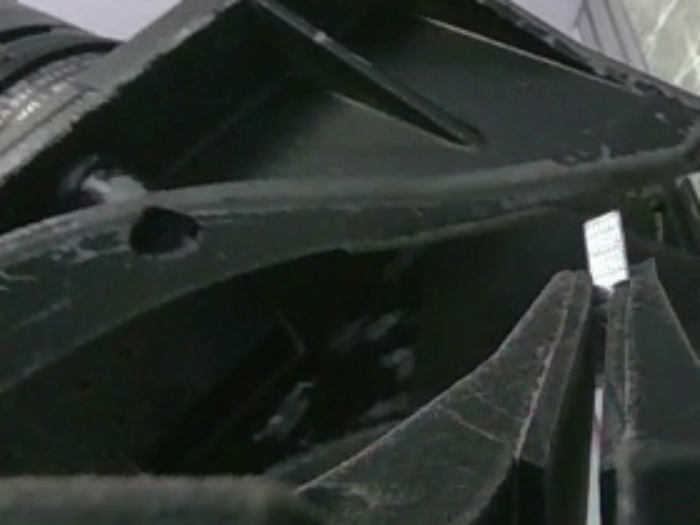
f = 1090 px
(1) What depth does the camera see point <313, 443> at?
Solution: 0.209 m
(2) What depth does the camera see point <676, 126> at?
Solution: 0.151 m
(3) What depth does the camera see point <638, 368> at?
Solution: 0.101 m
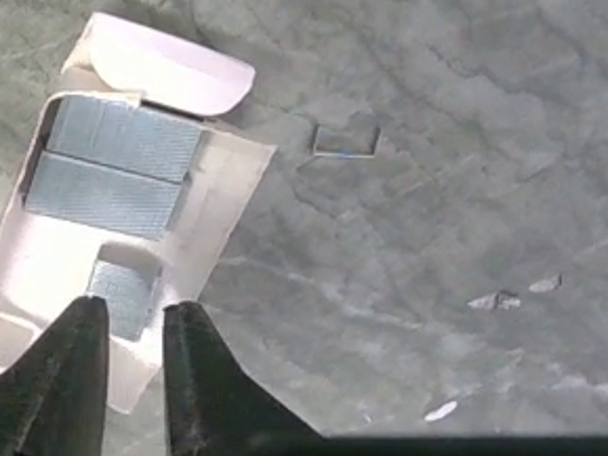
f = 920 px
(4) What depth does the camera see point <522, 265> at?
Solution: 0.207 m
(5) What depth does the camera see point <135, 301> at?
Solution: 0.179 m
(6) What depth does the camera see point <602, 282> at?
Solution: 0.216 m
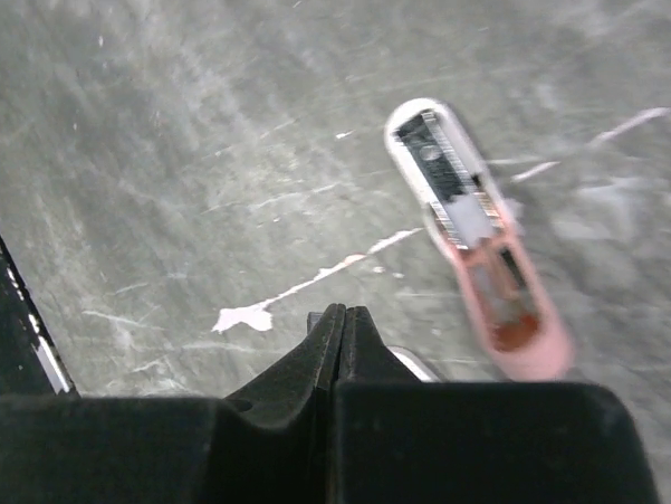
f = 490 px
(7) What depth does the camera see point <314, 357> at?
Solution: 0.100 m
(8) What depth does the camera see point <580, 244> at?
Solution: 0.180 m
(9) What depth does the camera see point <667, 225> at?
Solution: 0.169 m
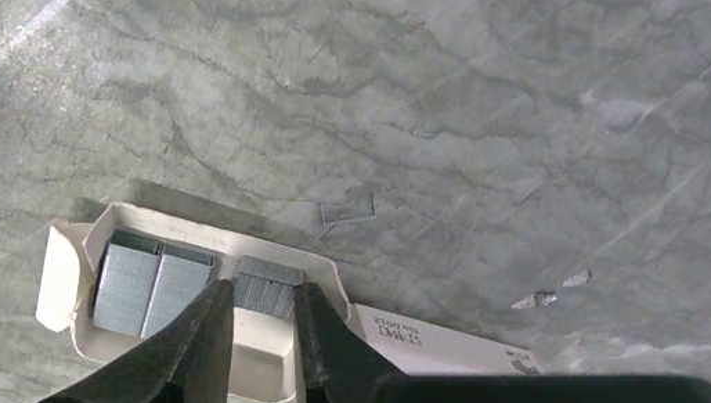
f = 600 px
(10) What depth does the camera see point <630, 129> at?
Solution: 0.143 m
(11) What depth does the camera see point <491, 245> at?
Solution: 0.154 m
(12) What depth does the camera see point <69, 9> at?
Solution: 0.118 m
